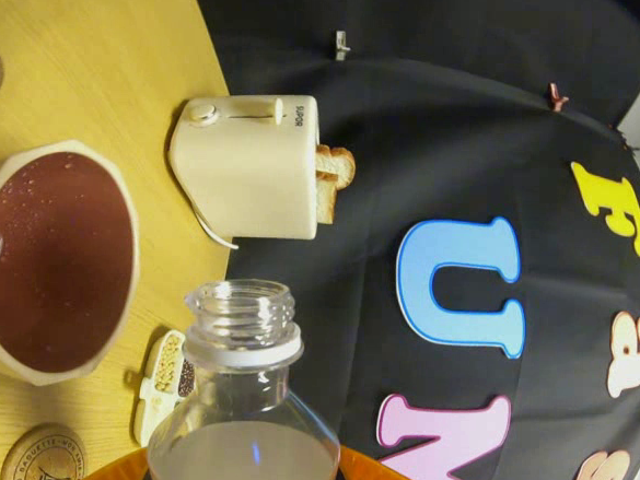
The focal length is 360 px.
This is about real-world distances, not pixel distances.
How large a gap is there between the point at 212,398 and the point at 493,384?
2.314 feet

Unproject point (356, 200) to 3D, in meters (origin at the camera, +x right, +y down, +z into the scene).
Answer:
(0.077, -0.095, 0.745)

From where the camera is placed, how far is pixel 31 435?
13.3 cm

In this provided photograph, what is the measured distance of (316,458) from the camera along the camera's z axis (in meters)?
0.082

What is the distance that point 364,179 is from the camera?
2.515 ft

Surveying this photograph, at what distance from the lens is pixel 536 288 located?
69.3 centimetres

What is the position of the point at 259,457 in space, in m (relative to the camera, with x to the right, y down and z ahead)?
(-0.013, 0.064, 0.076)

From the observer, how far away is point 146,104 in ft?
1.081

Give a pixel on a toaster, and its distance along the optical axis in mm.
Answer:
(247, 167), 353 mm

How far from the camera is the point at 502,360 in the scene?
628 mm

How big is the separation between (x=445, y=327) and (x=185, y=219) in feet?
1.700

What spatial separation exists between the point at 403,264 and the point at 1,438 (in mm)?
682

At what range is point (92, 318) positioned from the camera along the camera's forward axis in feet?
0.336

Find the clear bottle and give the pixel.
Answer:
(242, 435)

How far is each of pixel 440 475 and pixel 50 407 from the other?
2.265 ft

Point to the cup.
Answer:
(39, 260)

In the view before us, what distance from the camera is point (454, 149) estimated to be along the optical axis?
817 mm

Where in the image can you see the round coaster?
(43, 468)

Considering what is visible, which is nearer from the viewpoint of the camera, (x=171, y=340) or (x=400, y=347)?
(x=171, y=340)

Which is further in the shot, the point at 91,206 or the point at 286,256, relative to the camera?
the point at 286,256

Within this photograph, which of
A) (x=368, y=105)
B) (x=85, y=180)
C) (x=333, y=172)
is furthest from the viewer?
(x=368, y=105)
